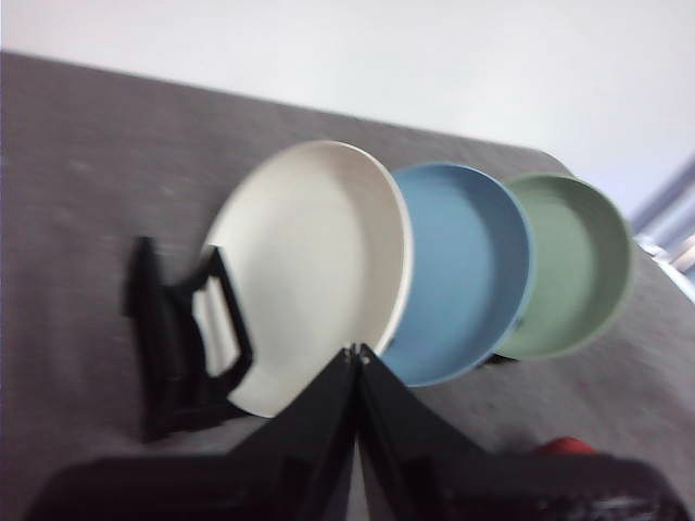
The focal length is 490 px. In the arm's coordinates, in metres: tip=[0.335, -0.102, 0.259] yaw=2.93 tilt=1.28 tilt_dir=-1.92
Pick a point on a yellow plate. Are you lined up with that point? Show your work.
Yellow plate: pixel (315, 255)
Going straight down, the gripper lands: below the picture
Offset right in the picture ≈ 0.026 m
Offset up in the picture ≈ 0.215 m
Picture right, in the arm's axes = (cos(yaw), sin(yaw)) = (cos(2.93), sin(2.93)) = (-0.978, 0.210)
Picture up, in the arm's axes = (-sin(yaw), cos(yaw)) = (-0.210, -0.978)
Move = offset right × picture right + offset up × picture up = 0.026 × (-0.978, 0.210) + 0.215 × (-0.210, -0.978) = (-0.071, -0.205) m
Goal = tip + move = (0.335, -0.102) + (-0.071, -0.205) = (0.264, -0.307) m
Distance to move = √((-0.071)² + (-0.205)²) = 0.217 m
Lined up (within 0.02 m)? 0.217 ≥ 0.02, so no
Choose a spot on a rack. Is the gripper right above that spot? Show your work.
Rack: pixel (174, 337)
Going straight down, the gripper lands: below the picture
Offset right in the picture ≈ -0.053 m
Offset up in the picture ≈ 0.133 m
Picture right, in the arm's axes = (cos(yaw), sin(yaw)) = (cos(2.93), sin(2.93)) = (-0.978, 0.210)
Picture up, in the arm's axes = (-sin(yaw), cos(yaw)) = (-0.210, -0.978)
Move = offset right × picture right + offset up × picture up = -0.053 × (-0.978, 0.210) + 0.133 × (-0.210, -0.978) = (0.024, -0.141) m
Goal = tip + move = (0.335, -0.102) + (0.024, -0.141) = (0.359, -0.243) m
Distance to move = √(0.024² + (-0.141)²) = 0.143 m
Lined up (within 0.02 m)? 0.143 ≥ 0.02, so no
